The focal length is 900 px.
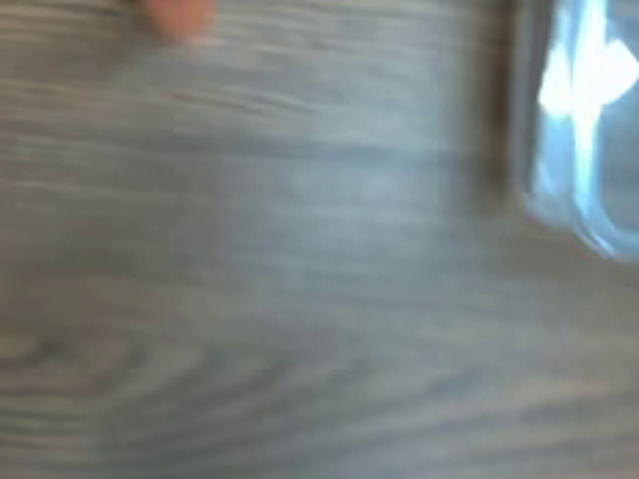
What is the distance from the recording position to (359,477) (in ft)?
1.255

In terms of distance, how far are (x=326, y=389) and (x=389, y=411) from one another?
1.10 inches

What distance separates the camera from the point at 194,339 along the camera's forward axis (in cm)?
37.6

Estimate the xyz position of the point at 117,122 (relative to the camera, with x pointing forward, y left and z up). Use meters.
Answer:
(0.370, 0.086, 0.049)

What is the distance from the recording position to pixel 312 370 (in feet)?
1.246

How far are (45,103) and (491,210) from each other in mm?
194

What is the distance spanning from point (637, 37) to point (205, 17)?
185 millimetres

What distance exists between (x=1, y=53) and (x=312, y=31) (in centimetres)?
13.2

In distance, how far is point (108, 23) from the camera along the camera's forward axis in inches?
14.53

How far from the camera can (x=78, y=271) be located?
1.217 ft

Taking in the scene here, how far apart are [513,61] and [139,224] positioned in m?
0.173

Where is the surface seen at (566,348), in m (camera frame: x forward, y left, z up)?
(0.388, -0.102, -0.045)

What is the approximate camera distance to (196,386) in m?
0.376

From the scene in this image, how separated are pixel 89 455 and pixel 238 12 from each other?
0.195 metres

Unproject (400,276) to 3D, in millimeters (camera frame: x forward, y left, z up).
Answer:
(381, -33, -15)

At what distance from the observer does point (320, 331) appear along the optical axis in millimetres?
380

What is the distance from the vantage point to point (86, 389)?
0.373 m

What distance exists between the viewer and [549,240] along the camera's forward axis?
386 mm
